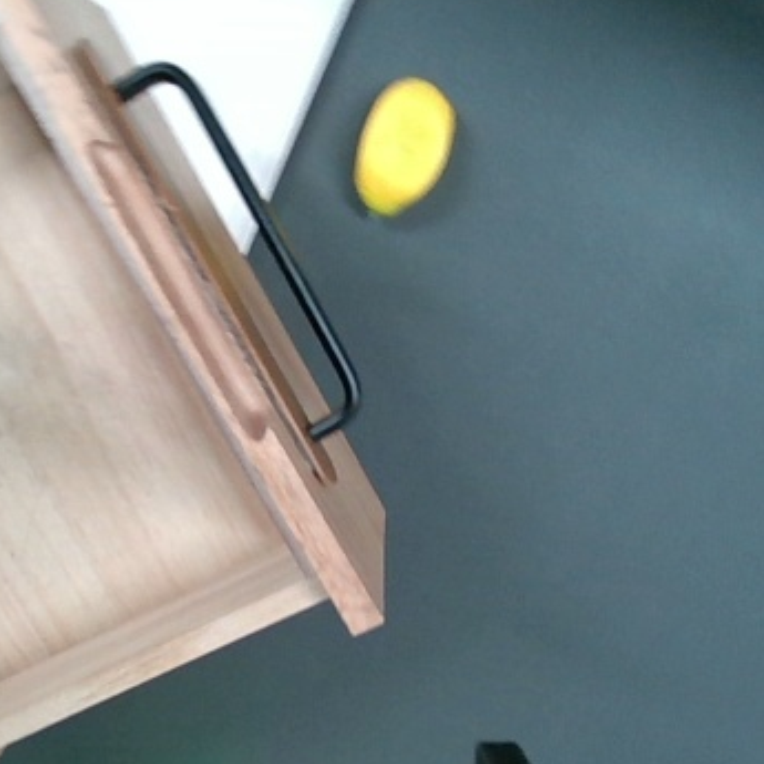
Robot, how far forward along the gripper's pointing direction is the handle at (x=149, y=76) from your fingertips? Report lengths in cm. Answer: 22.1 centimetres
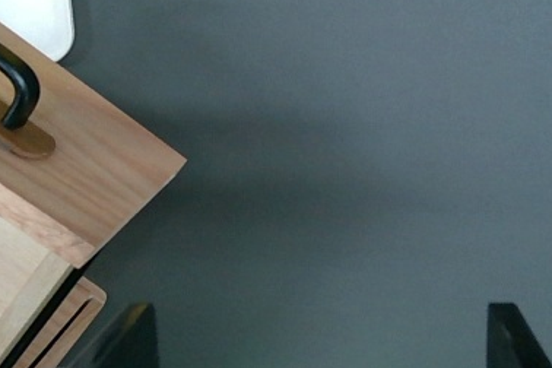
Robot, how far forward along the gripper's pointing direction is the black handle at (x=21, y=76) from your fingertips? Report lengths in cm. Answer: 13.3 centimetres
